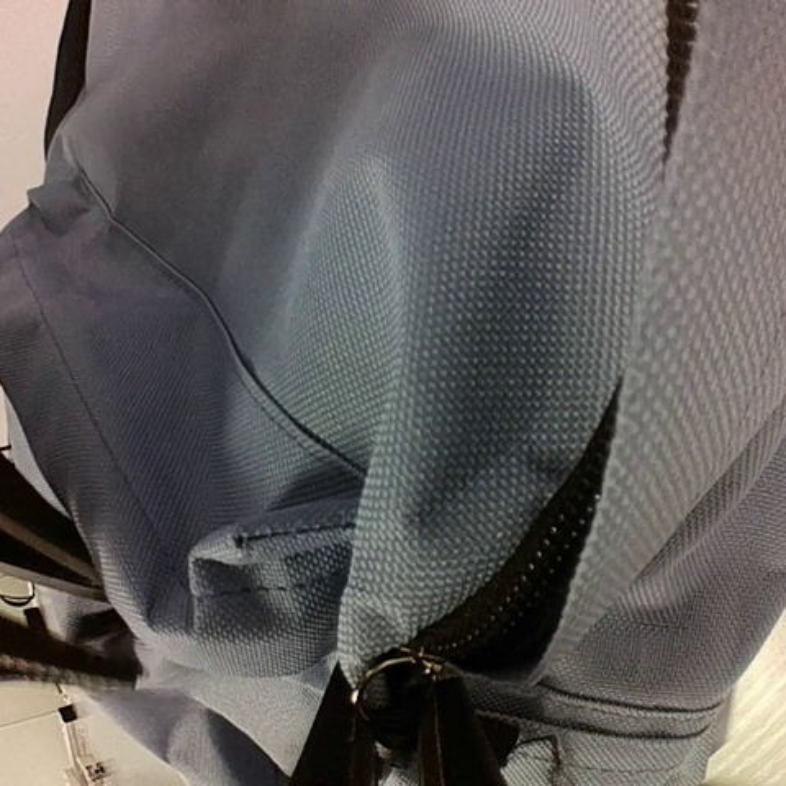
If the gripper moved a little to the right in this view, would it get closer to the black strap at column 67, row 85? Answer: no
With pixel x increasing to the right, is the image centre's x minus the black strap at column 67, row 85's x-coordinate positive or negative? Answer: positive
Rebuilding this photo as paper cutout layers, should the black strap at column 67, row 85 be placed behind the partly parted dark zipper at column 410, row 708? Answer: yes
